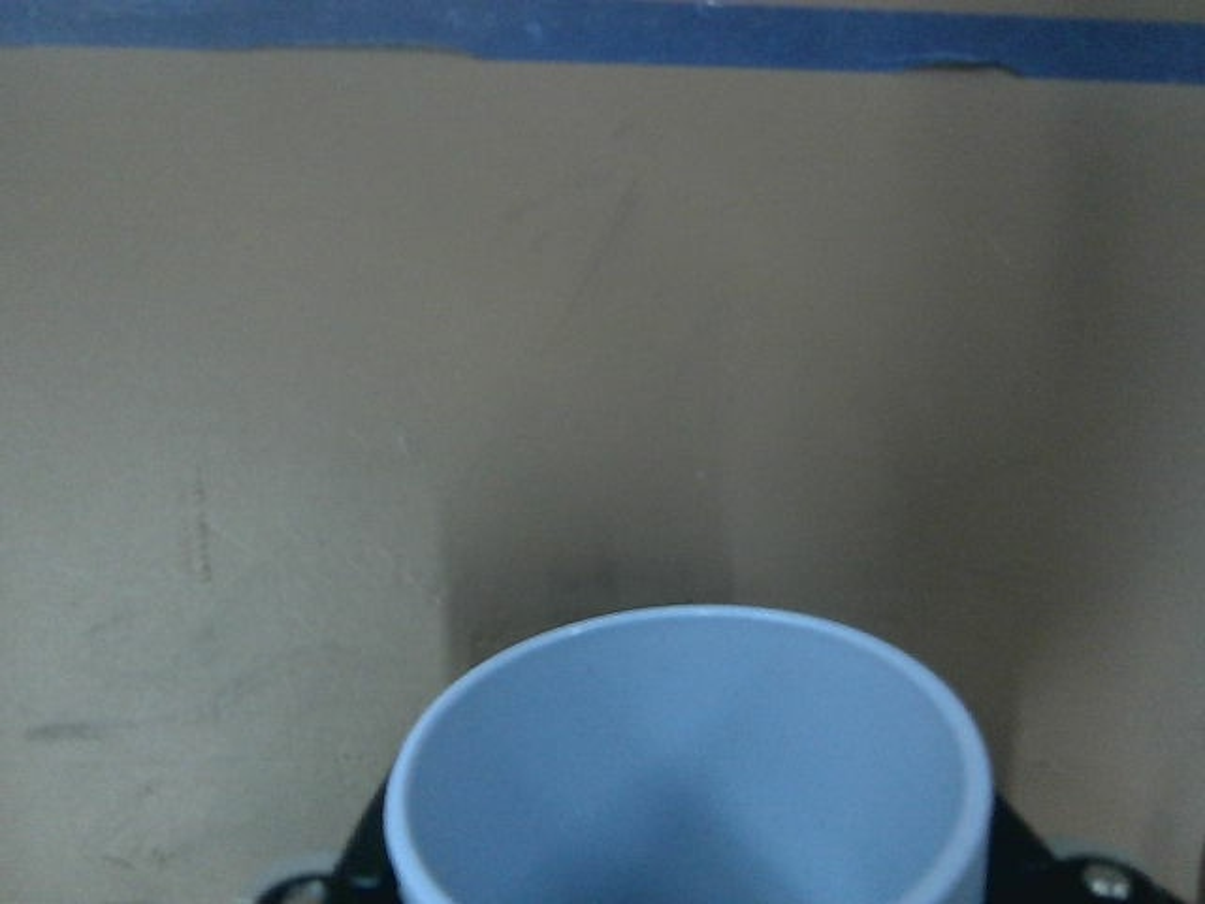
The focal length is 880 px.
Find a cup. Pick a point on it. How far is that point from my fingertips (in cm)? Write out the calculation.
Where the fingertips would meet: at (670, 767), depth ≈ 16.0 cm
Cup: at (667, 754), depth ≈ 15.0 cm
Ahead = object depth - fingertip depth = 15.0 - 16.0 = -1.0 cm
Right of the fingertips ≈ -0.1 cm
Down from the fingertips ≈ -0.6 cm
Straight-line distance = sqrt(ahead^2 + right^2 + down^2) = sqrt((-1.0)^2 + (-0.1)^2 + (-0.6)^2) = 1.2 cm
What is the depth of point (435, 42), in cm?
14.7
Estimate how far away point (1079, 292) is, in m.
0.16
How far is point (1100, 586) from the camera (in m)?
0.17
